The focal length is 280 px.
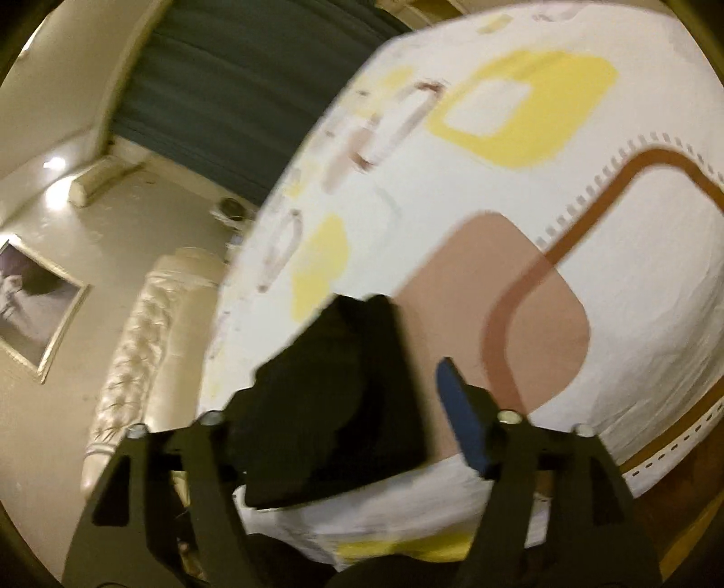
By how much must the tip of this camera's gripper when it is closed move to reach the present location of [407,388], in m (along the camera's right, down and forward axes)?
(0.036, 0.044, 0.088)

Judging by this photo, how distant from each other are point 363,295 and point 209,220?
9.545 feet

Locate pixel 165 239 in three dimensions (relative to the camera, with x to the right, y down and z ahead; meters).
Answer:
(-1.820, -0.468, 2.070)

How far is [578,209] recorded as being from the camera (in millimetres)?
151

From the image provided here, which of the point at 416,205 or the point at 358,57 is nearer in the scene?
the point at 416,205

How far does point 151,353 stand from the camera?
119.7cm

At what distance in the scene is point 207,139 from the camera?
7.679 feet

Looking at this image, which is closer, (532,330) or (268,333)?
(532,330)

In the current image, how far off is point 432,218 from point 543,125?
162 mm

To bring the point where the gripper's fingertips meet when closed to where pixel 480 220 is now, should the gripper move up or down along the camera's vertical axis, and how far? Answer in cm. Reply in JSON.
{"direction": "up", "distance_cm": 10.0}

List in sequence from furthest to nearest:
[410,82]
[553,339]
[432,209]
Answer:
[410,82] → [432,209] → [553,339]

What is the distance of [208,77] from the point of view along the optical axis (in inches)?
73.04

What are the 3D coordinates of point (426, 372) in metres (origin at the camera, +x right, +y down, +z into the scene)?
(0.052, 0.068, 0.219)

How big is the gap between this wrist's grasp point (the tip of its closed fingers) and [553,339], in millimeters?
119

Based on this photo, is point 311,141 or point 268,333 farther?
point 311,141

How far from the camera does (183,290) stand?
1602 millimetres

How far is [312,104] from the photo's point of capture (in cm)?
233.4

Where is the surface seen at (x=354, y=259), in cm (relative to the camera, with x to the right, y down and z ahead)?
(-1.1, -4.4, 39.7)

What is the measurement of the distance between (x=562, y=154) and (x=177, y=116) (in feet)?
10.99

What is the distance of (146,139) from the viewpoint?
6.894ft

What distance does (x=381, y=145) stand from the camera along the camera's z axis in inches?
19.23

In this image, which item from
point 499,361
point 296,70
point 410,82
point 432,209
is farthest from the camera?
point 296,70

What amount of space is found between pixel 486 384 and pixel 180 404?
1.44 metres

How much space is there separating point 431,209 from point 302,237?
421 mm

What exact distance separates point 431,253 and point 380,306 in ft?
0.24

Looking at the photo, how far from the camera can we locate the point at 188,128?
7.190 ft

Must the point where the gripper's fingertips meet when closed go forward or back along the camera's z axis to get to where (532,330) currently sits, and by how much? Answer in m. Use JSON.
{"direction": "forward", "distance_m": 0.028}
